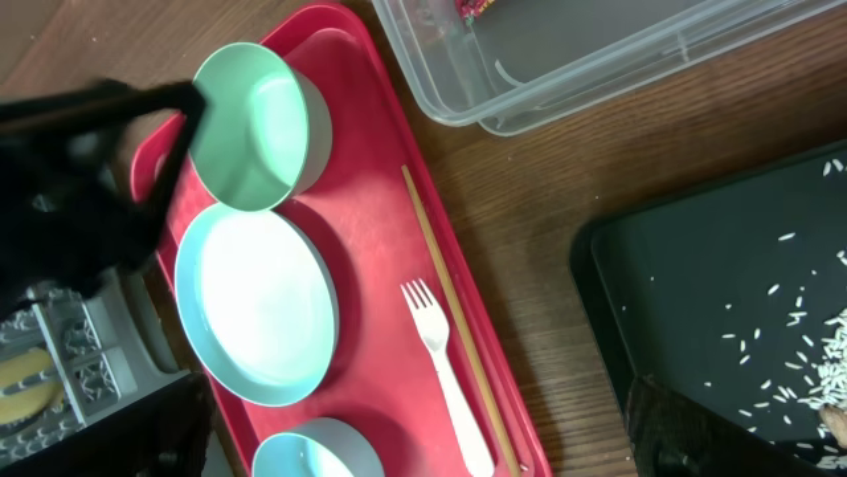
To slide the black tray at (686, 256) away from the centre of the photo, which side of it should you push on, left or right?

left

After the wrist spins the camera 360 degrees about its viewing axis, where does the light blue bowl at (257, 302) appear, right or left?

left

